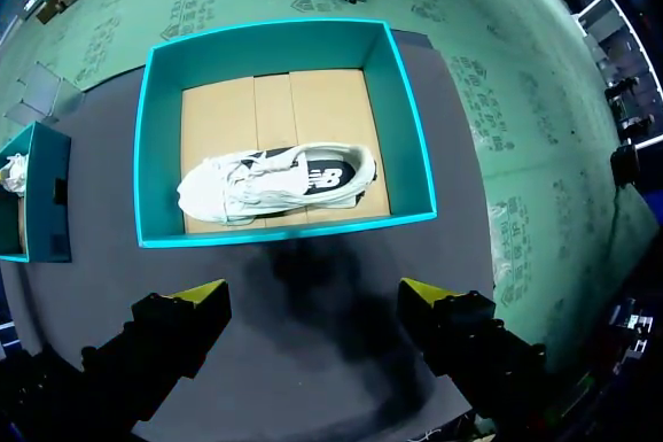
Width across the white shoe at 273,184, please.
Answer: 74 millimetres
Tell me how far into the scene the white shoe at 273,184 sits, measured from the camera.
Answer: 293 millimetres
